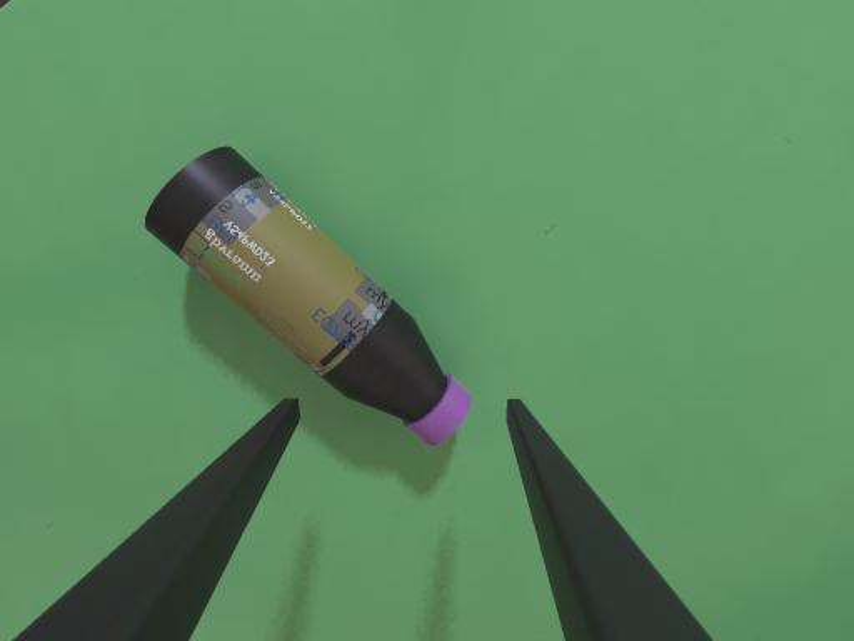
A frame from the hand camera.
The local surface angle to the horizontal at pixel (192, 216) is 1°.
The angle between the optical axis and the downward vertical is 17°.
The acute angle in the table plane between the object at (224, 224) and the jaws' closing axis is 45°.
